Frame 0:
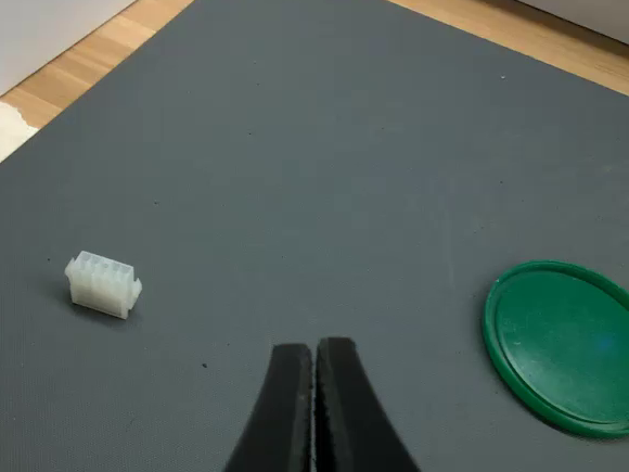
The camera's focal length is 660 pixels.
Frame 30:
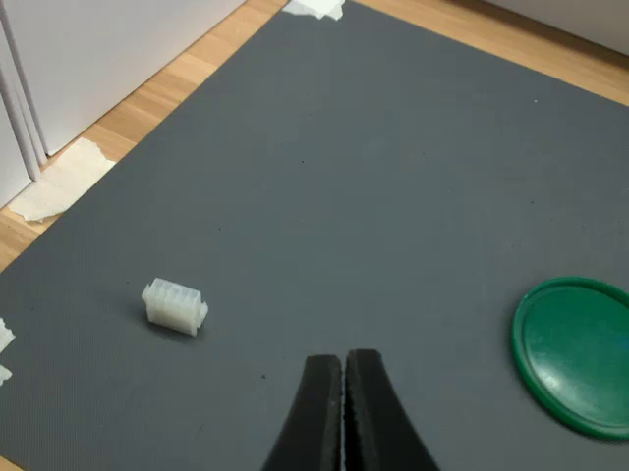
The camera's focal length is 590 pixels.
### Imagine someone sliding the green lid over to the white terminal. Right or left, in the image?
Left

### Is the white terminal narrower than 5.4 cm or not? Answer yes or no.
Yes

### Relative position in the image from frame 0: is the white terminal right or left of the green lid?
Left

